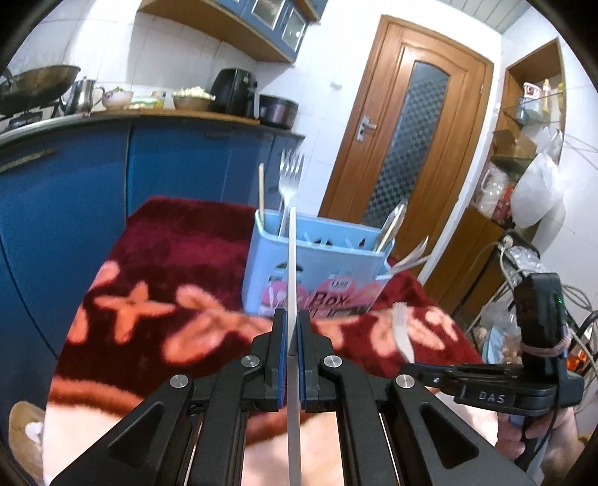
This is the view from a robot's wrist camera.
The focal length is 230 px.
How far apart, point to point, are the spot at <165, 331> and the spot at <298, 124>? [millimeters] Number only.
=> 1564
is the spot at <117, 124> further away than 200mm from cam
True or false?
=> True.
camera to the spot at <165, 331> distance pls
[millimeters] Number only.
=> 199
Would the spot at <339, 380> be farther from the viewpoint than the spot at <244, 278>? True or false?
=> False.
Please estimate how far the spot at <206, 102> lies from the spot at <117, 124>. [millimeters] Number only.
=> 558
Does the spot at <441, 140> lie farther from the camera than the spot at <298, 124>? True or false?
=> False.
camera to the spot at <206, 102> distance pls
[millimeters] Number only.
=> 779
